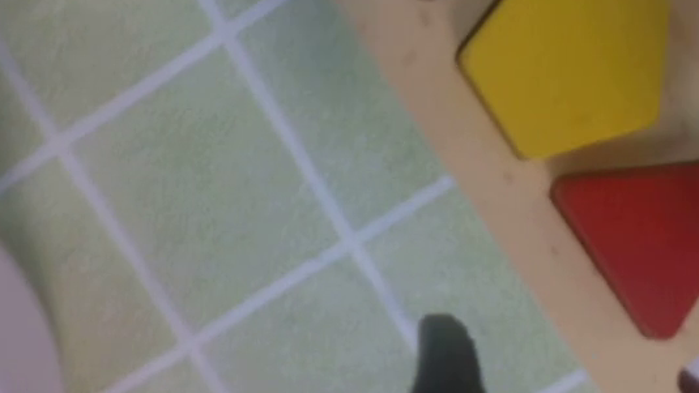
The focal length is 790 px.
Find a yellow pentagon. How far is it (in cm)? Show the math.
Location: (570, 45)
Endpoints: (476, 29), (660, 99)
Size in pixels = √((660 − 476)² + (99 − 29)²) = 197 px
Real size ≈ 3.6 cm
Depth = focal length × real size / size in pixels = 790 × 3.6 / 197 = 14.4 cm
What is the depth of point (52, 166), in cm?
15.8
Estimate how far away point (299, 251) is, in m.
0.16
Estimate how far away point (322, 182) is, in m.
0.15
